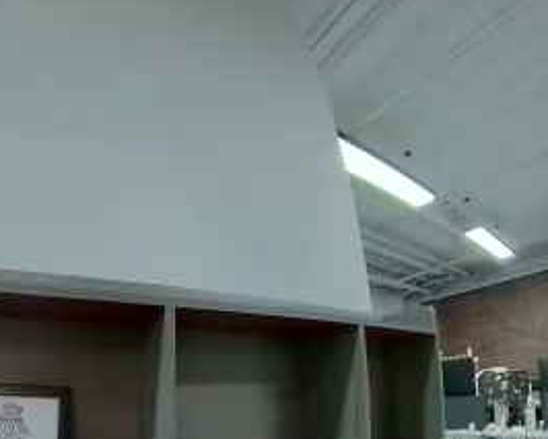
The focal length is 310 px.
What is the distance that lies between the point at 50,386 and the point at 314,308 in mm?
490

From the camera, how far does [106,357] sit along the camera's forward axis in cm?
34.4

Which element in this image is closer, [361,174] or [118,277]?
[118,277]

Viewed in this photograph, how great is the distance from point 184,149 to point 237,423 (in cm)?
51.1

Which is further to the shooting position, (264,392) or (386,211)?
(386,211)

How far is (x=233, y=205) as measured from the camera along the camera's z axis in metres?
0.617

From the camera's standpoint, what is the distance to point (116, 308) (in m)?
0.299

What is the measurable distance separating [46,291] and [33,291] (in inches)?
0.49

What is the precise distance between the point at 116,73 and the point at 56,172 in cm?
29.3

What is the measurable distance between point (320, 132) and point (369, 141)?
175.6cm

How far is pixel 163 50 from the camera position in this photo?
740mm

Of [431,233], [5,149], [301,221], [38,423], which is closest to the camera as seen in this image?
[38,423]

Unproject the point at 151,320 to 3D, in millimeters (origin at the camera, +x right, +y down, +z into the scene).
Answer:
(-145, 116, 337)

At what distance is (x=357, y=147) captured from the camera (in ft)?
6.356

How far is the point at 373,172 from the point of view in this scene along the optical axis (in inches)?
84.86

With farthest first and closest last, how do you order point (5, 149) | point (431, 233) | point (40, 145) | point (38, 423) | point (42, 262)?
point (431, 233), point (40, 145), point (5, 149), point (42, 262), point (38, 423)

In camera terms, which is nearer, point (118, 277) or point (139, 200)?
point (118, 277)

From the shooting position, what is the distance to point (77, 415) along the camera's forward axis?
28.3 cm

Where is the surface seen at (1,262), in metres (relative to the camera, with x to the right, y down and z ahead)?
(-0.367, 0.032, 0.324)

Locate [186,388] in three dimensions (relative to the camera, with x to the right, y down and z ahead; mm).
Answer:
(-120, 239, 387)

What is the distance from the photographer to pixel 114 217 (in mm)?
460

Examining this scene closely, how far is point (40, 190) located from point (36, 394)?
311 millimetres

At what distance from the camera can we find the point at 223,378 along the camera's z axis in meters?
0.430
